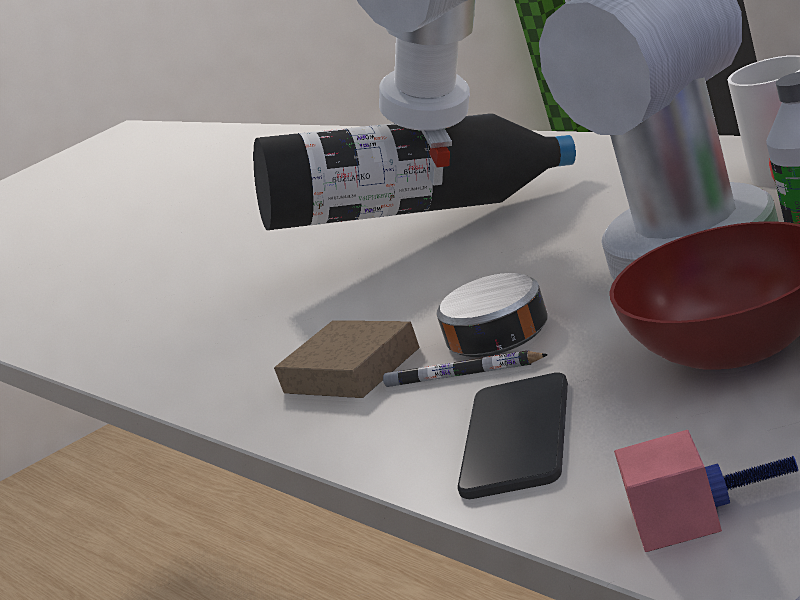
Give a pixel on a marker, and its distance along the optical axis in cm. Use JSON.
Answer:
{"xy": [461, 368], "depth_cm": 109.0}

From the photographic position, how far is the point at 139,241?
1713 millimetres

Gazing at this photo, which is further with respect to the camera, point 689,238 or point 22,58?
point 22,58

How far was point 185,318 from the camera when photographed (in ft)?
4.633

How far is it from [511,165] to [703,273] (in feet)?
1.130

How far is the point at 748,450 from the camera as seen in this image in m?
0.875

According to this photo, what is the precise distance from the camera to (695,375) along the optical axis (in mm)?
982

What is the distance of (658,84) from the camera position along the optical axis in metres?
1.042

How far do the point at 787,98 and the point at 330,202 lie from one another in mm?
451

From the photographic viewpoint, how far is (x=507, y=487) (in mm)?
915

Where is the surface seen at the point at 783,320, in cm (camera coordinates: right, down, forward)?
(24.9, 1.3, 92.1)

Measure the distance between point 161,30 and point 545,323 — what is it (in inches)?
97.26

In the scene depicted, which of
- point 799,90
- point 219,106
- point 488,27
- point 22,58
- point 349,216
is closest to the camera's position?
point 799,90

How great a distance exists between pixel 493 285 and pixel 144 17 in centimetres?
243.2

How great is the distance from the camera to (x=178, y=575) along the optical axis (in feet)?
8.953

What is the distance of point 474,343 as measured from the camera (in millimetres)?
1109

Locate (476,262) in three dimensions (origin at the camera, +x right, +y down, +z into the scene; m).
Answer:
(0.070, -0.034, 1.304)

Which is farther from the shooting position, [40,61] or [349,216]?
[40,61]

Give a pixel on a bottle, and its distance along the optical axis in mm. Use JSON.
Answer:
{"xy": [396, 170], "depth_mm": 1327}
